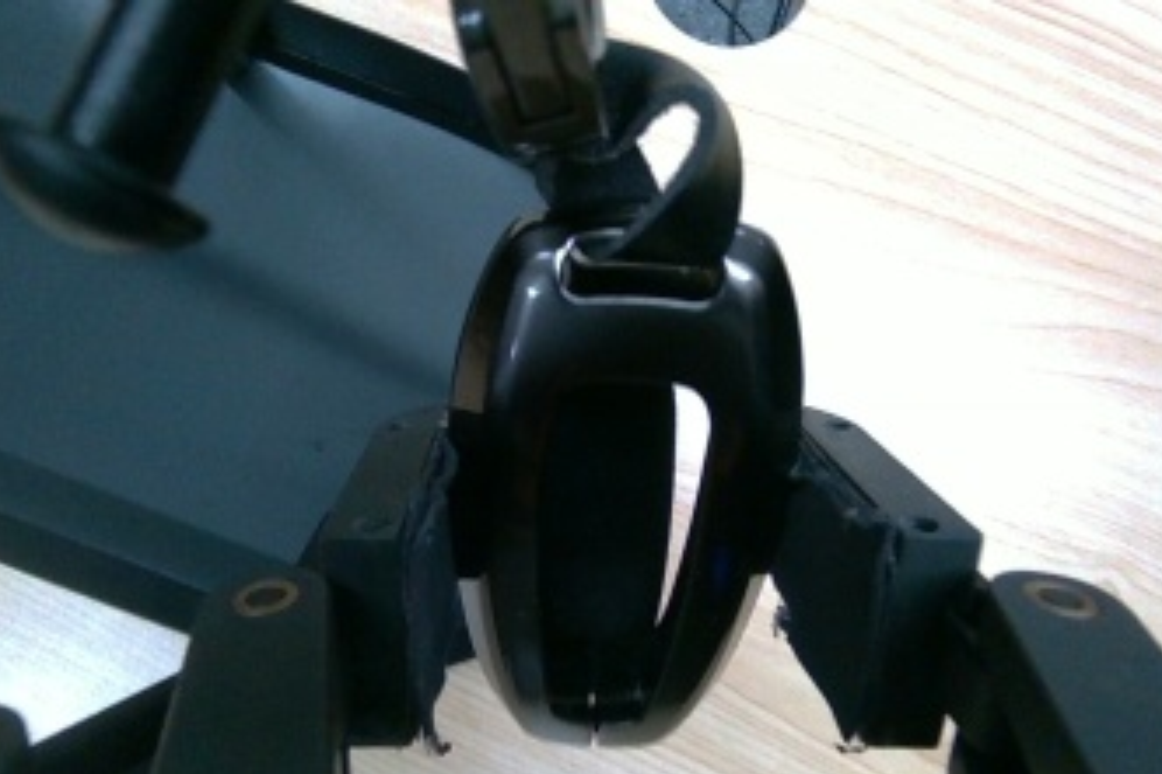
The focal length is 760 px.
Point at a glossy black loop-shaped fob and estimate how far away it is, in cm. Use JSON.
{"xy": [589, 334], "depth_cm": 8.3}
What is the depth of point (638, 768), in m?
0.215
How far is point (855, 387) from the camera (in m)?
0.219
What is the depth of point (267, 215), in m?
0.214
